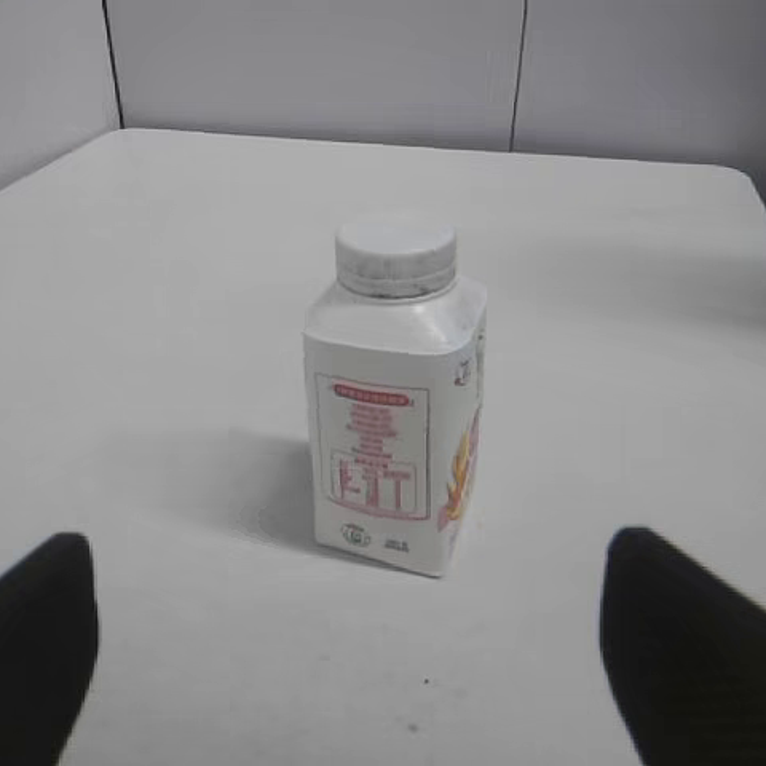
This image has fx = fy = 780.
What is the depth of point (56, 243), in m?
0.58
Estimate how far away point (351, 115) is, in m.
0.80
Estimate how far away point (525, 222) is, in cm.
62.1
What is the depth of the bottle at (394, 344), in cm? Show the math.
True size ≈ 13.7 cm
Opposite edges: (386, 563), (399, 221)
Apparent size = √((399 − 386)² + (563 − 221)²) = 342 px
Distance = focal length × true size ÷ apparent size = 780 × 13.7 ÷ 342 = 31.2 cm
